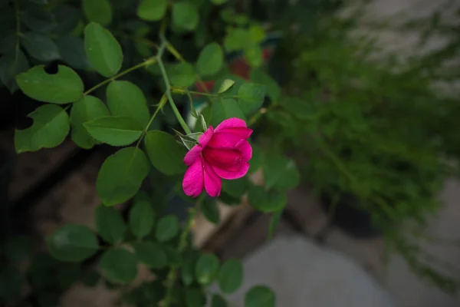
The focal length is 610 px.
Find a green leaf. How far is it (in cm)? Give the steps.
Location: (51, 84)
Opposite edges: (16, 80), (83, 88)
Size in the image = √((83 − 16)² + (88 − 80)²) = 67 px
True size ≈ 4.6 cm
Depth = focal length × true size / size in the image = 610 × 4.6 / 67 = 41.9 cm
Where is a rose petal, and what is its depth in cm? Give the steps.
Location: (194, 179)
Opposite edges: (191, 196), (198, 159)
Size in the image = √((198 − 191)² + (196 − 159)²) = 38 px
True size ≈ 2.3 cm
Depth = focal length × true size / size in the image = 610 × 2.3 / 38 = 36.9 cm
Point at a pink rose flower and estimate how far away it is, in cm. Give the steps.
Location: (218, 158)
Opposite edges: (187, 195), (245, 123)
Size in the image = √((245 − 187)² + (195 − 123)²) = 92 px
True size ≈ 5.7 cm
Depth = focal length × true size / size in the image = 610 × 5.7 / 92 = 37.8 cm
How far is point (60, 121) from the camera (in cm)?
42.6
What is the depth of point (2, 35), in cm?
47.8
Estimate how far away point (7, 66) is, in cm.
46.6
